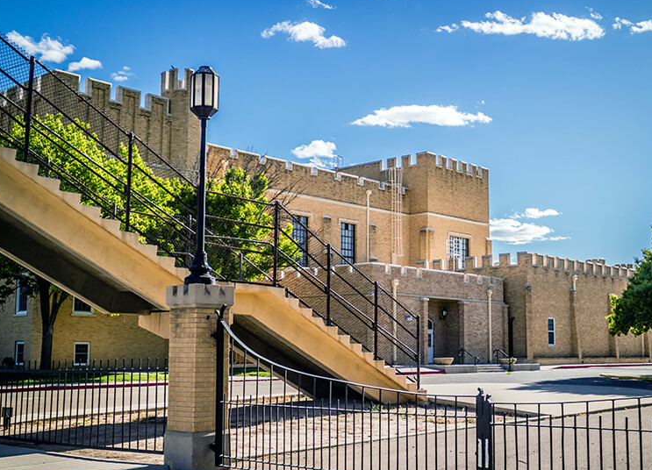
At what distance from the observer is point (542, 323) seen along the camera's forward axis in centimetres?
4219

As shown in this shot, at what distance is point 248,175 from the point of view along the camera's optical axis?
36886 mm

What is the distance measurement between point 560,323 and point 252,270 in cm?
2586

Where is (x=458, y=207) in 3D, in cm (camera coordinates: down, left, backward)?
(-201, -964, -4886)

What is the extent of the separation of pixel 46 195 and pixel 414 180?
38.4 m

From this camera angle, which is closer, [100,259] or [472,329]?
[100,259]

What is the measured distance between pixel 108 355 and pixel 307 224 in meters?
15.2

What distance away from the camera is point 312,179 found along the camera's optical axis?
1609 inches

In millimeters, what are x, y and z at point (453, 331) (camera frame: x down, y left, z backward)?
(5521, -7244, -38172)

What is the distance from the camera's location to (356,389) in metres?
15.9

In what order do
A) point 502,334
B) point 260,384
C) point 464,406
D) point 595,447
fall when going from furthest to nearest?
point 502,334 > point 260,384 > point 464,406 > point 595,447

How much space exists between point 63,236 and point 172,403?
339cm

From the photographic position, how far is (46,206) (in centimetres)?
1053

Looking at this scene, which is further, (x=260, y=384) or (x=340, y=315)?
(x=340, y=315)

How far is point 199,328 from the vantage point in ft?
30.2

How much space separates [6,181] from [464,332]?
30.7 m

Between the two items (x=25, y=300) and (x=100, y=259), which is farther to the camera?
(x=25, y=300)

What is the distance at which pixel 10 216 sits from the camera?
10619 mm

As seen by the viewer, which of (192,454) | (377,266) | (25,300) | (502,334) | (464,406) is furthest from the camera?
(502,334)

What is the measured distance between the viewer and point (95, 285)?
40.1 feet

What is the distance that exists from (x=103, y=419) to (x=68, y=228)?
5.04m

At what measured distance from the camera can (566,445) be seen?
11308mm

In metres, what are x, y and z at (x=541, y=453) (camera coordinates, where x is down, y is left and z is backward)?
(3.41, -3.36, -10.44)
